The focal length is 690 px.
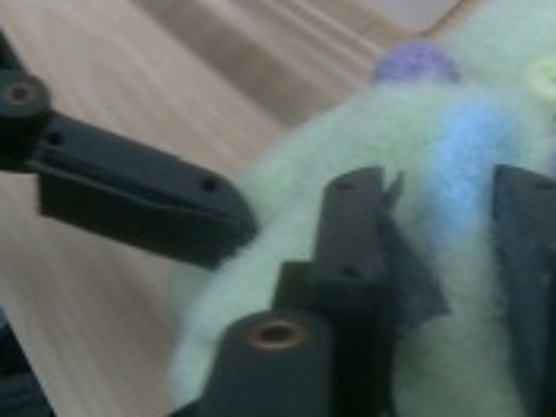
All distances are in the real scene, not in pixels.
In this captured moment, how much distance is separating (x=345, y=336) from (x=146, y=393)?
0.112 metres

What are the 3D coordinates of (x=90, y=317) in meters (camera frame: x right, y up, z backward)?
(-0.049, -0.029, -0.192)

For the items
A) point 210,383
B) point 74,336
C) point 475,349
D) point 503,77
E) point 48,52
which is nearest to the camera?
point 210,383

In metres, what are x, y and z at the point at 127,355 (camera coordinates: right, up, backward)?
(-0.036, -0.036, -0.180)

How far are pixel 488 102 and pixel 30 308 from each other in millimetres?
152

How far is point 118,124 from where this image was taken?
0.226 meters

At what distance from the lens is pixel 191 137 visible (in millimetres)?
209

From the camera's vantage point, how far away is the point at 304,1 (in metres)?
0.215

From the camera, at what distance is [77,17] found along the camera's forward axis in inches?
10.62

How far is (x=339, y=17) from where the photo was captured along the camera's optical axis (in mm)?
205

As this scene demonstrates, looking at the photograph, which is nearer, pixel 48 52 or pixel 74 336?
pixel 74 336

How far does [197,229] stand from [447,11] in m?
0.099

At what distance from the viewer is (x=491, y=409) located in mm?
80

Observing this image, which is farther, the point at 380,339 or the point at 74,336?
the point at 74,336

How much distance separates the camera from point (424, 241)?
0.290 feet

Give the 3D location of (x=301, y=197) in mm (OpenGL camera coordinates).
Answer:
(4, 2, -111)

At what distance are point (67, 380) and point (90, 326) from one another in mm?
14

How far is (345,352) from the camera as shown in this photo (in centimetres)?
7.1

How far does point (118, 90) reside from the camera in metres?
0.236

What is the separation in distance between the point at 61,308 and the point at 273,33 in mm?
101

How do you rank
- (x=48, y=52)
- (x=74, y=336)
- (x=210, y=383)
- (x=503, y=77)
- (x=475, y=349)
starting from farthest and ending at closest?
(x=48, y=52), (x=74, y=336), (x=503, y=77), (x=475, y=349), (x=210, y=383)

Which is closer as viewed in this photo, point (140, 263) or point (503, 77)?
point (503, 77)
